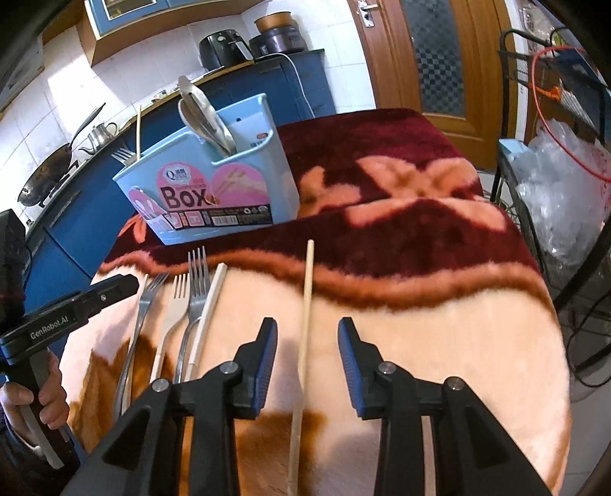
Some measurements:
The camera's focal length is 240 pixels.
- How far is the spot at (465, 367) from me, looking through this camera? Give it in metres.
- 0.095 m
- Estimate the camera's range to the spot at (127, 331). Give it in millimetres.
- 184 mm
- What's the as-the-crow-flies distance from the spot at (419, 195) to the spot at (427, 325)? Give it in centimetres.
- 14.2 cm
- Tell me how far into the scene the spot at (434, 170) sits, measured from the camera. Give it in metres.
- 0.205 m
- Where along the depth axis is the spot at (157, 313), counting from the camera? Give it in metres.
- 0.187 m
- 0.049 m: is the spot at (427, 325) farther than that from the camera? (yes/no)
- yes
